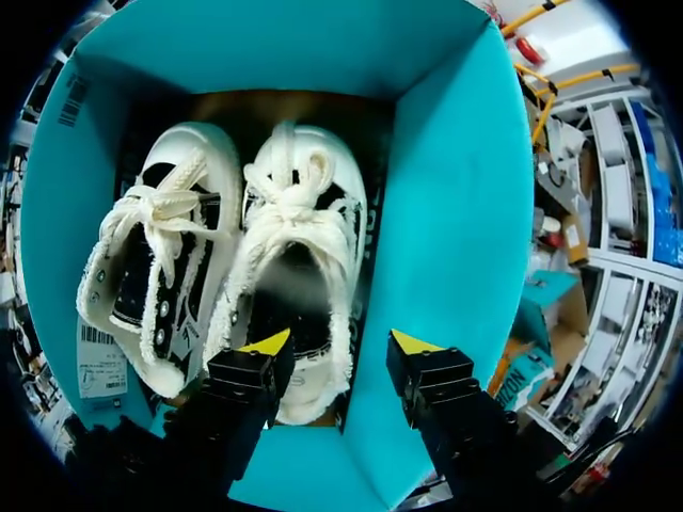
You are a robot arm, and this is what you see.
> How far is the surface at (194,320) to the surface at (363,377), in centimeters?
14.9
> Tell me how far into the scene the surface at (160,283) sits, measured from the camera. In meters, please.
0.101
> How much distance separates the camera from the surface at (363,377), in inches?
7.1
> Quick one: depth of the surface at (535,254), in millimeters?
970
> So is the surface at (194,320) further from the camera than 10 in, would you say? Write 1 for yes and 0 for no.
0
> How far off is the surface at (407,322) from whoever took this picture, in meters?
0.136
